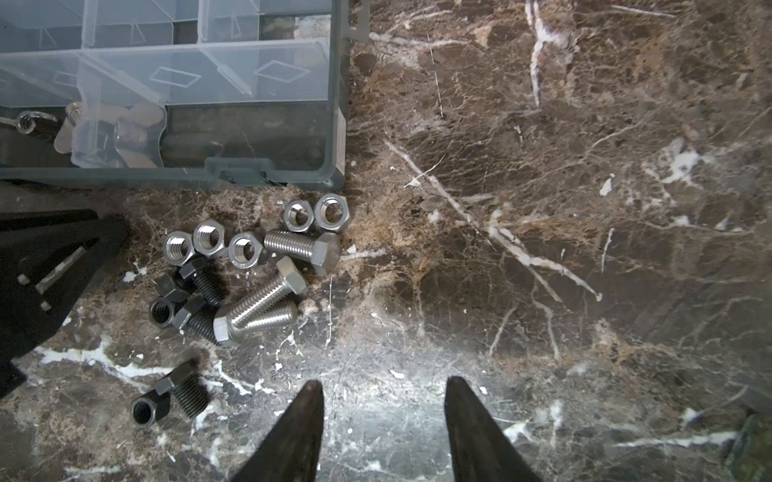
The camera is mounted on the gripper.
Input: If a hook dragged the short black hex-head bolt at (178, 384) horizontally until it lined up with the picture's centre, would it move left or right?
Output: Right.
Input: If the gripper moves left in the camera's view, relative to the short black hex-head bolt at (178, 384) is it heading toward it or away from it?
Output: Toward it.
